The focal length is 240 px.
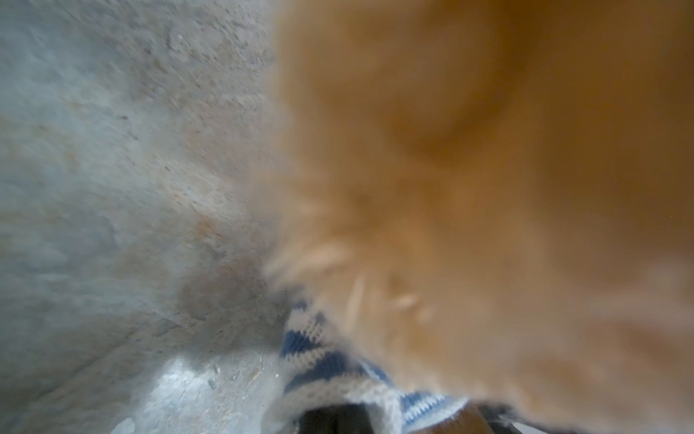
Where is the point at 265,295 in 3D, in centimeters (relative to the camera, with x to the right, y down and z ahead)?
(-3.6, 3.2, 12.7)

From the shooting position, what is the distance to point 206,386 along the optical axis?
106mm

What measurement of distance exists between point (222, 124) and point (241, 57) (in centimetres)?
3.3

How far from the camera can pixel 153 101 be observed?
0.089m

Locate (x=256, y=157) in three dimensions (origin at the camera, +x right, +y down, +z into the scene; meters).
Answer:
(-0.039, -0.034, 0.121)

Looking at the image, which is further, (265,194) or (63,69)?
(265,194)

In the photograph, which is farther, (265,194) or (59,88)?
(265,194)

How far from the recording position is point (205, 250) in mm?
104

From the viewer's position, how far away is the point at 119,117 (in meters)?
0.081

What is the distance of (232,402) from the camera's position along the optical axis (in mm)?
116

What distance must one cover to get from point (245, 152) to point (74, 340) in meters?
0.087

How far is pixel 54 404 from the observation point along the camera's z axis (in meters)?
0.072

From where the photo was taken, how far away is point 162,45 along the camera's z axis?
0.090m

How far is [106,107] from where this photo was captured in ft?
0.260

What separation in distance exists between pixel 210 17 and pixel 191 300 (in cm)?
11.1

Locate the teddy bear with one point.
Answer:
(488, 188)

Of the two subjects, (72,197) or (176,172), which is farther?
(176,172)

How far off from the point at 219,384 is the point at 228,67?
0.134 m
